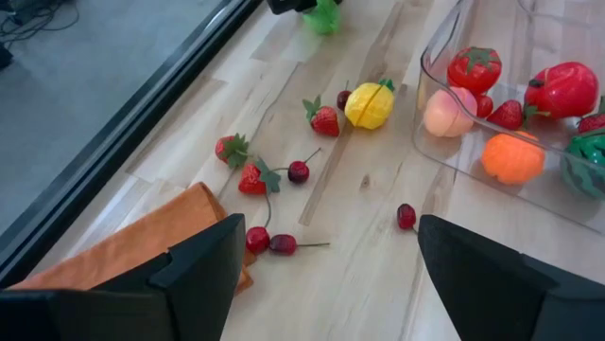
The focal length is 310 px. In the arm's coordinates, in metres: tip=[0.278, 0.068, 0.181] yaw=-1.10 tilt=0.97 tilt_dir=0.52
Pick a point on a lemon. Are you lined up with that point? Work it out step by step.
Lemon: at (369, 102)
Where the gripper would land if lowered vertically: (334, 322)
Offset right in the image ≈ 0.048 m
Offset up in the image ≈ 0.207 m
Image right, in the arm's axes = (cos(yaw), sin(yaw)) = (cos(-1.10), sin(-1.10)) = (0.454, -0.891)
Image up, in the arm's axes = (-sin(yaw), cos(yaw)) = (0.891, 0.454)
Move = offset right × image right + offset up × image up = 0.048 × (0.454, -0.891) + 0.207 × (0.891, 0.454) = (0.206, 0.051) m
Goal = tip + move = (0.278, 0.068) + (0.206, 0.051) = (0.484, 0.119) m
Length of the move = √(0.206² + 0.051²) = 0.212 m
Lined up (within 0.02 m)? 0.212 ≥ 0.02, so no
